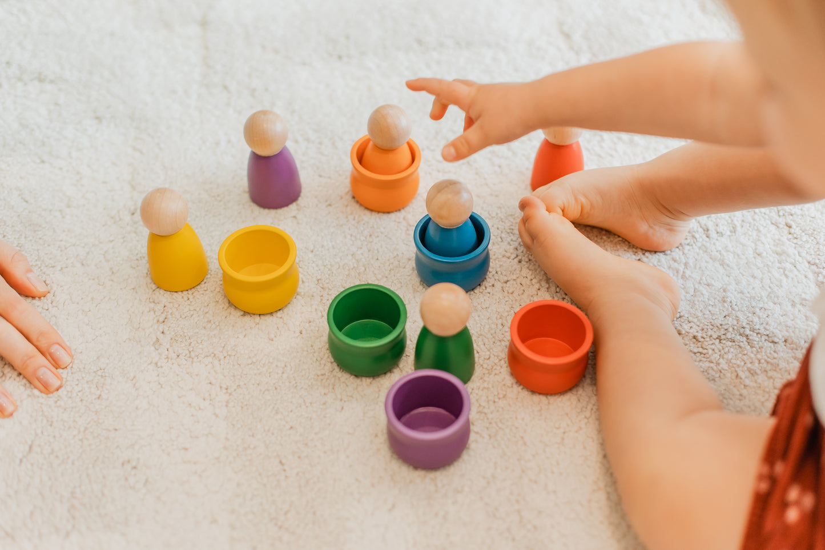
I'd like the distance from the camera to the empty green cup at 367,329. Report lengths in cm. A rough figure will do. 64 cm.
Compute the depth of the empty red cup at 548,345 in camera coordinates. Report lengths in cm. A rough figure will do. 63 cm.
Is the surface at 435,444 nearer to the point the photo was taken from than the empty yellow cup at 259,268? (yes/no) Yes.
